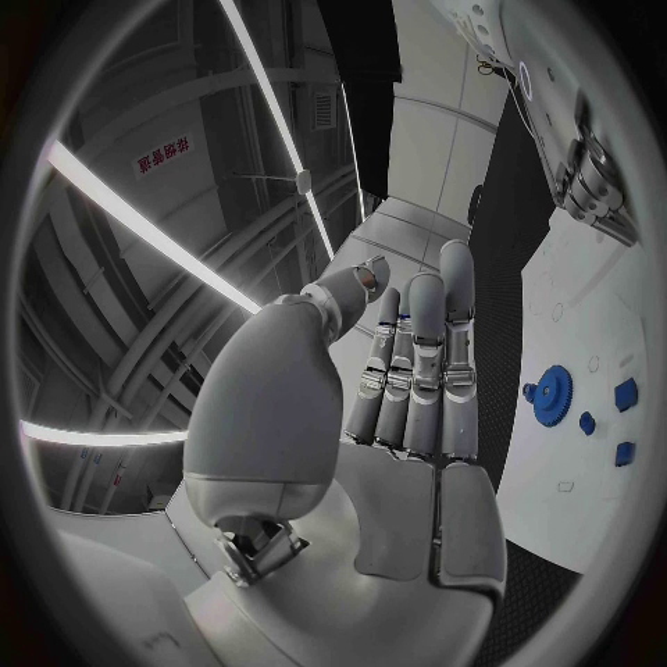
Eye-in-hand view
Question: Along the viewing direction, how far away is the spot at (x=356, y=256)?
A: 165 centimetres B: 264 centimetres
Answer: A

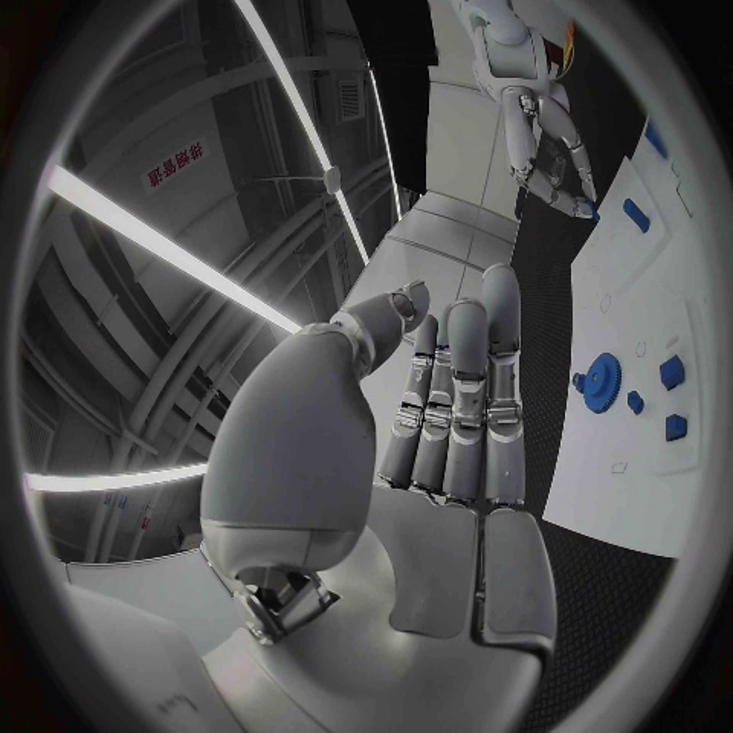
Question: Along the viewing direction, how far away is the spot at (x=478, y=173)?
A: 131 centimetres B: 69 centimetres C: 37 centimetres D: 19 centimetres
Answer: A

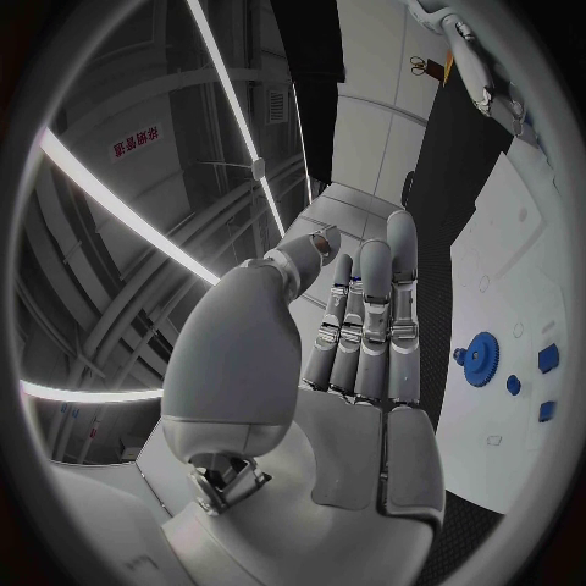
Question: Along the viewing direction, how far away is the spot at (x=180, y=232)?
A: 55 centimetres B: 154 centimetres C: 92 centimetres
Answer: B

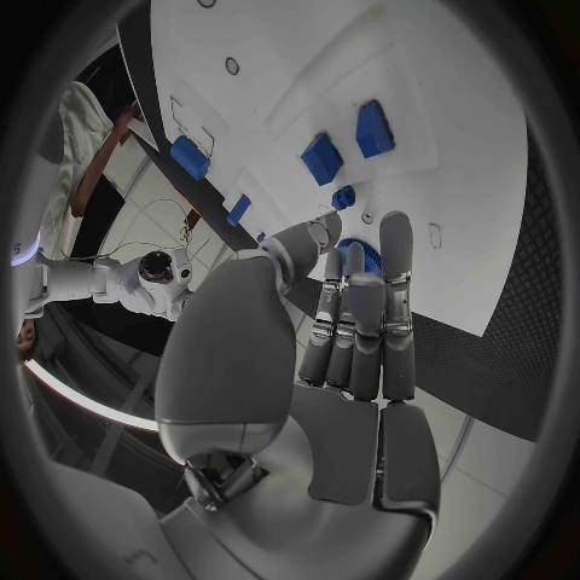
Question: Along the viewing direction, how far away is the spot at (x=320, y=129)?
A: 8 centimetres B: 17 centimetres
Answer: A

